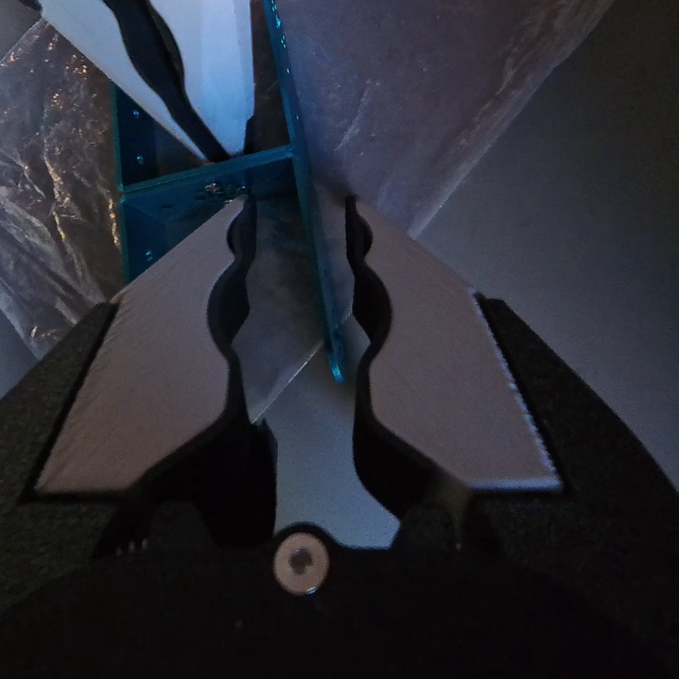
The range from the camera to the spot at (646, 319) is 0.141 m.
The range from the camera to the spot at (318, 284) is 0.134 m.
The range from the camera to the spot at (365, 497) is 0.149 m.
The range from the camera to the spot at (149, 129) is 0.154 m.
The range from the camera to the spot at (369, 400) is 0.078 m.
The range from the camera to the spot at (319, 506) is 0.151 m.
